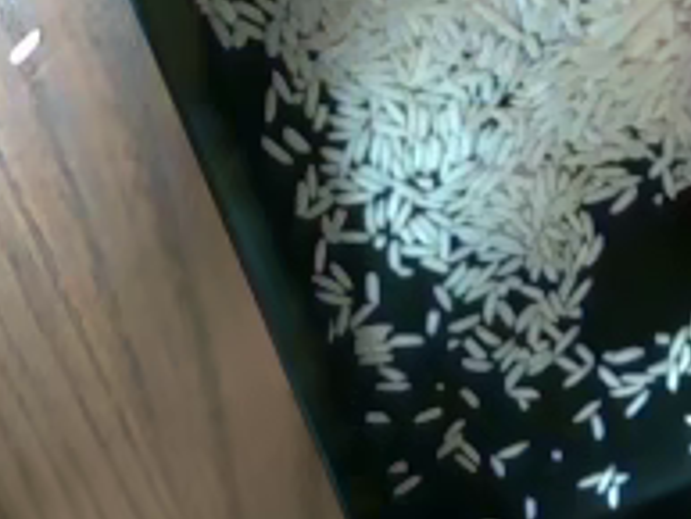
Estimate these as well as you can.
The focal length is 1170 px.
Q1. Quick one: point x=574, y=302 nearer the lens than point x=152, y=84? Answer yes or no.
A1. no

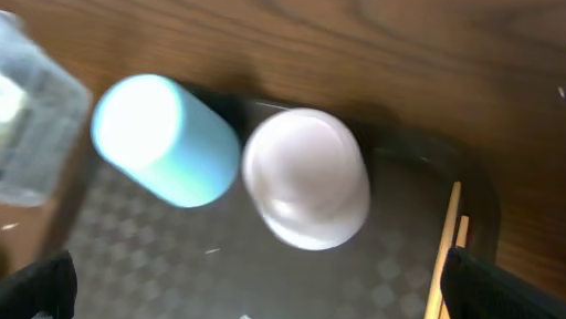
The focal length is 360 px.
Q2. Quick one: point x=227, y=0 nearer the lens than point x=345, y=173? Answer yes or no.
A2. no

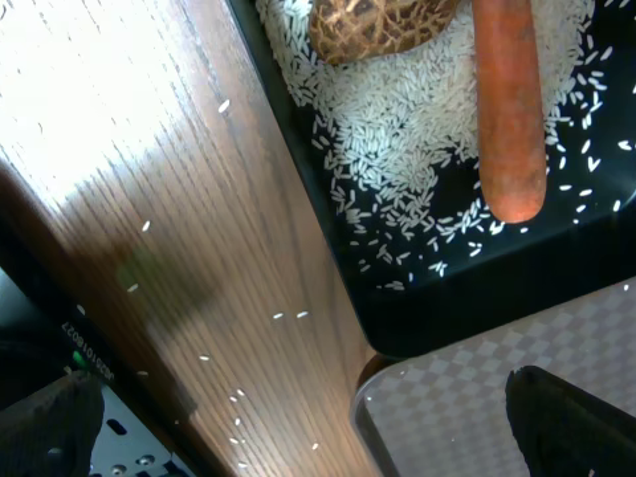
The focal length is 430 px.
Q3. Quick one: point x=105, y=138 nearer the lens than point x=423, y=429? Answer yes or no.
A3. yes

